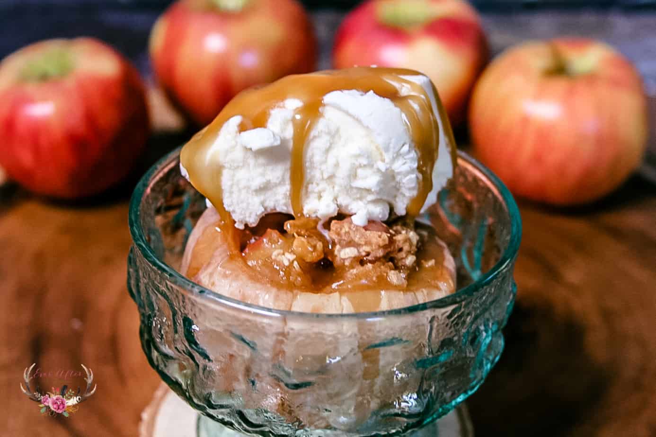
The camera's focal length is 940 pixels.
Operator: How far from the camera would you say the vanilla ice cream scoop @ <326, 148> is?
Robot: 0.248 m
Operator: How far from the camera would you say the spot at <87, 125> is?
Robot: 0.385 m
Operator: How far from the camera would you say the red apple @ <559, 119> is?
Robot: 0.392 m
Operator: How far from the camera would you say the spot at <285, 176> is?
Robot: 0.250 m
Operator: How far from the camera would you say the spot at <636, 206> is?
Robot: 0.410 m
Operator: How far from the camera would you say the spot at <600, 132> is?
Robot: 0.390 m
